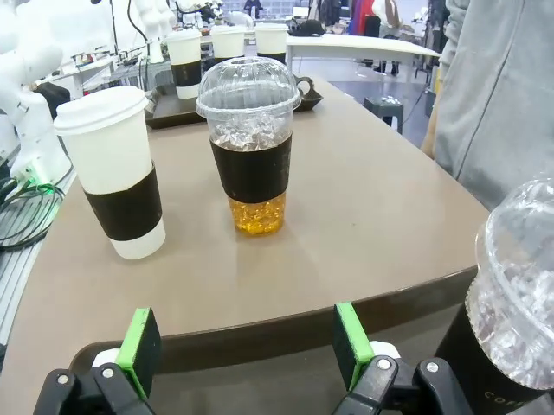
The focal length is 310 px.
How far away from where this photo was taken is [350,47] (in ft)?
5.800

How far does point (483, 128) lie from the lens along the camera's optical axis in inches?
15.11

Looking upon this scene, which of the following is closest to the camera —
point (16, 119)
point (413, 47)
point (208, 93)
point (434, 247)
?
point (208, 93)

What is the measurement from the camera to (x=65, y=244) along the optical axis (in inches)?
12.79

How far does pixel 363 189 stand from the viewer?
1.317 feet

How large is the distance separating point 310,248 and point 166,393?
196 millimetres

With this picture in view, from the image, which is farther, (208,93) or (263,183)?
(263,183)

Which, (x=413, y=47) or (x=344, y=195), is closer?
(x=344, y=195)

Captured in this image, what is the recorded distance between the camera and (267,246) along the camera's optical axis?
12.67 inches

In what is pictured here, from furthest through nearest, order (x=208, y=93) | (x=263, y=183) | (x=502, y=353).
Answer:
(x=263, y=183)
(x=208, y=93)
(x=502, y=353)

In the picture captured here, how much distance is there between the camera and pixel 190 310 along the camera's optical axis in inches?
10.19

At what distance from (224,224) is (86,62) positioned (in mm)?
2298

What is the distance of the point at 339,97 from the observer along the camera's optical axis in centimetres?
72.6

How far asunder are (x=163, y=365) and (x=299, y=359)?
4.03 inches

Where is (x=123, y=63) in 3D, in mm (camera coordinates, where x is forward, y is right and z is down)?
(2145, -1265, -1252)

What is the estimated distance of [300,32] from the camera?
187.4 centimetres

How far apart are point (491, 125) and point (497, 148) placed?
3.4cm

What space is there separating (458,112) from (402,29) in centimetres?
578.0

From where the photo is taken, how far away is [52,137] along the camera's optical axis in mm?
666

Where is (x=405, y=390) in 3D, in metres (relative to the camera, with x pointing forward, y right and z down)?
(0.079, 0.039, 0.053)

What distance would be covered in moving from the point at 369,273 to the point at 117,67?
2648 mm

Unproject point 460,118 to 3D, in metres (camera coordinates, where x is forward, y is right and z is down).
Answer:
(0.437, 0.301, -0.159)

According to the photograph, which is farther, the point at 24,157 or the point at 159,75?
the point at 159,75
